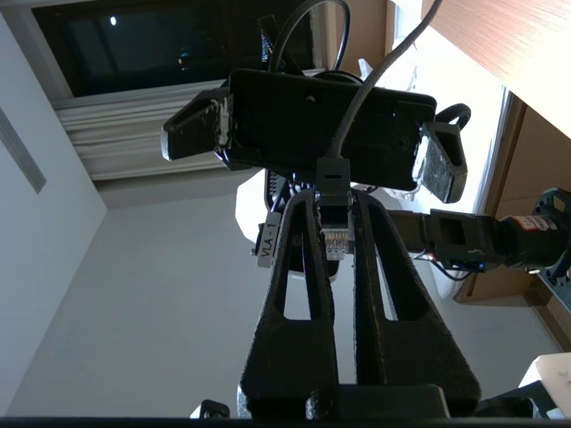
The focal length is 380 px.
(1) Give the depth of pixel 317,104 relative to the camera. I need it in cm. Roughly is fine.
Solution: 21
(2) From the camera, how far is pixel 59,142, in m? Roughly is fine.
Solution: 2.79
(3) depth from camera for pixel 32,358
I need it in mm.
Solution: 2215
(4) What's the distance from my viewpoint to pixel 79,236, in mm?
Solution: 2820
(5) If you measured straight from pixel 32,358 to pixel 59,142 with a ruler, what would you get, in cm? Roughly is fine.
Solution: 146
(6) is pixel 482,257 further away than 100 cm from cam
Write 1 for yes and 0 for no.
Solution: 0
